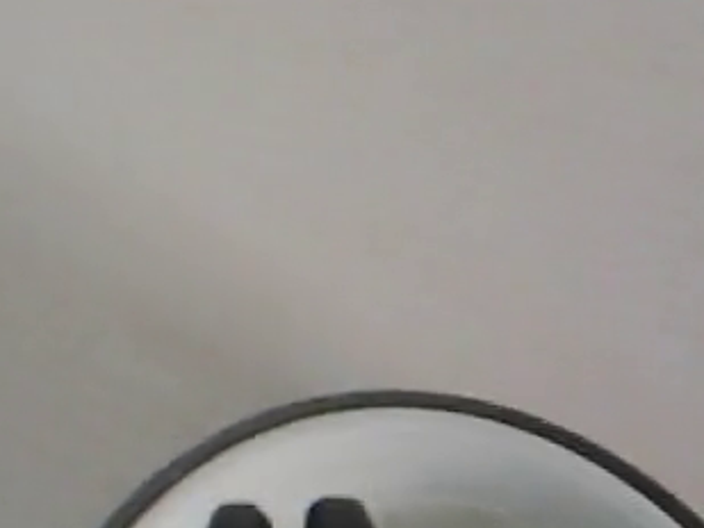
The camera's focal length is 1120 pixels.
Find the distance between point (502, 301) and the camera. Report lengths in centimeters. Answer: Roughly 29.1 centimeters from the viewpoint.
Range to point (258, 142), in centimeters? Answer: 32.2 centimeters or so.
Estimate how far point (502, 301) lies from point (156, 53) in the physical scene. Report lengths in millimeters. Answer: Around 132 millimeters, point to point.
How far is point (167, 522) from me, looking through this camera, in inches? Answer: 8.2 inches.
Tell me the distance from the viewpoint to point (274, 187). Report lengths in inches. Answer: The depth is 12.4 inches.
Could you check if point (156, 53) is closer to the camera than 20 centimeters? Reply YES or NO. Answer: NO
